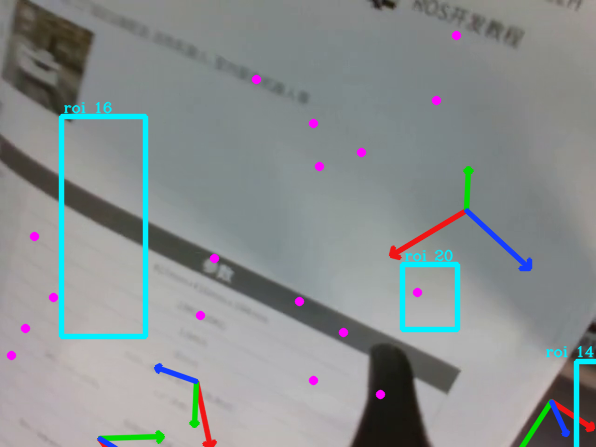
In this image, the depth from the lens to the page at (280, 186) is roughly 15.5cm.
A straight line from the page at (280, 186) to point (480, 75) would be 5.7cm long.
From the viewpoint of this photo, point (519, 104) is 13.0cm away.
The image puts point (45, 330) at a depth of 19.9cm.
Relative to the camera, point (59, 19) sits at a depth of 17.3cm.
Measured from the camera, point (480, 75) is 13.3cm away.
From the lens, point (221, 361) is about 17.3cm away.
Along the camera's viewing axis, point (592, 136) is 12.6cm out.
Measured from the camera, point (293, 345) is 16.3cm away.
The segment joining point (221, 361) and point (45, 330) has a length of 7.0cm.
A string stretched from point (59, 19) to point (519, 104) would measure 13.5cm.
